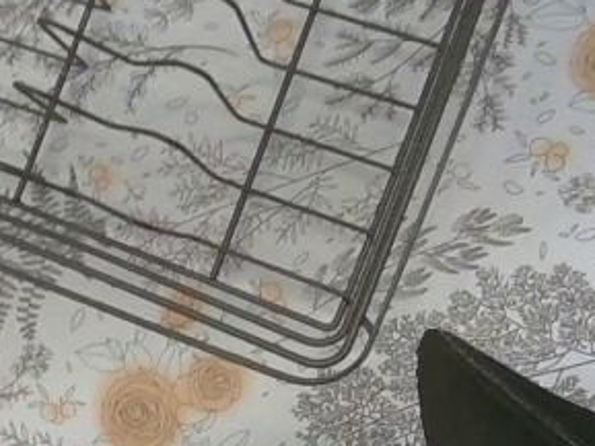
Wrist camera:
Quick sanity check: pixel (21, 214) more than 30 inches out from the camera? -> nope
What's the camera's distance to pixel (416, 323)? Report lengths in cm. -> ~38.3 centimeters
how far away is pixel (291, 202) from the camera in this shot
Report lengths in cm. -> ~37.8 centimeters
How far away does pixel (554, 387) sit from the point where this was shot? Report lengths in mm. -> ~373 millimeters
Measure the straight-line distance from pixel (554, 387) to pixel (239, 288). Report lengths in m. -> ~0.151 meters
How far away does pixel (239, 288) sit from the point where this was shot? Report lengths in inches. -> ~15.6 inches
